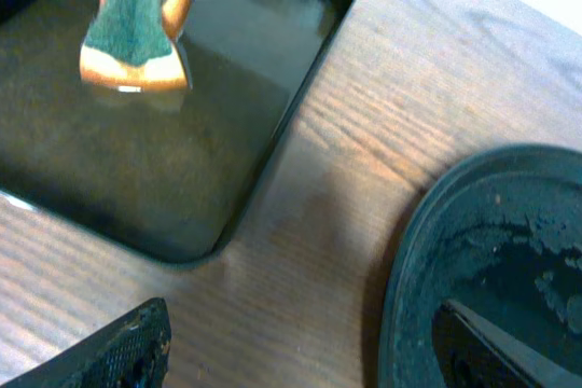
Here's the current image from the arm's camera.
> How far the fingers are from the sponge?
177 mm.
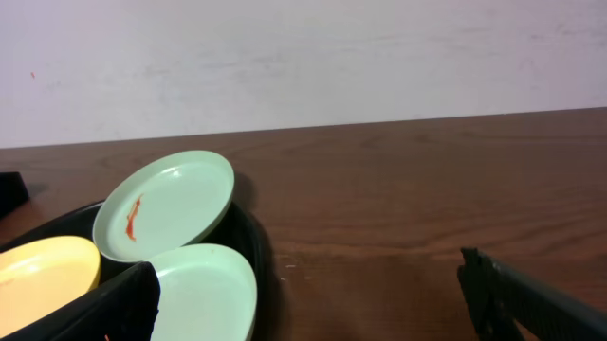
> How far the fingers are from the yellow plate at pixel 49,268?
395 mm.
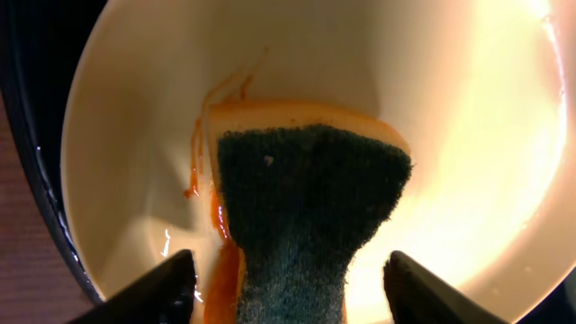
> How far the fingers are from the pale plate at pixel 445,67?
84 mm.
